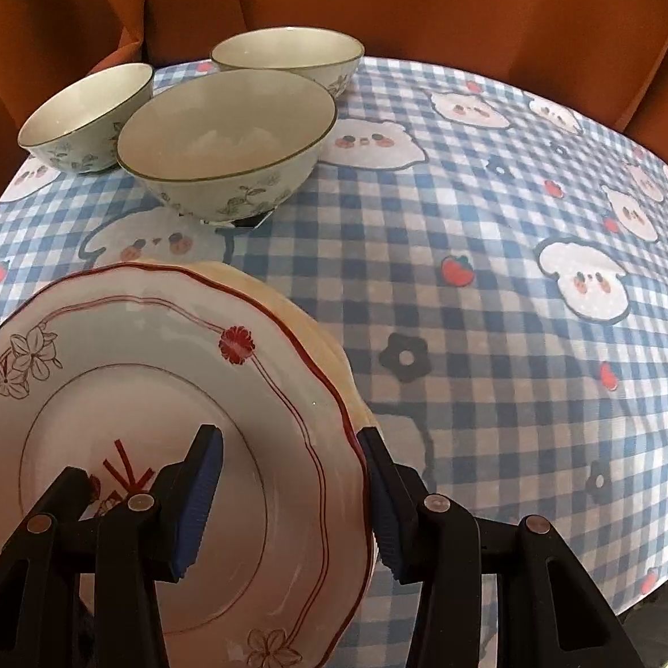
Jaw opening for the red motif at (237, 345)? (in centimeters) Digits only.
1.2
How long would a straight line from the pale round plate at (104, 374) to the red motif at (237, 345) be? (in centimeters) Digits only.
6.2
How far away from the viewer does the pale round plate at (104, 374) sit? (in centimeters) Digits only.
13.0
